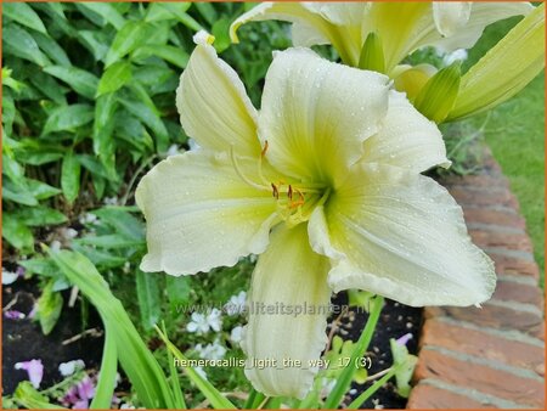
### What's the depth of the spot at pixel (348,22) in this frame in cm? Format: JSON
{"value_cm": 88}

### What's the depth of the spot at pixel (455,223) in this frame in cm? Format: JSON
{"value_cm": 83}

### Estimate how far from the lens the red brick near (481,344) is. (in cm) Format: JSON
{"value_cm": 158}

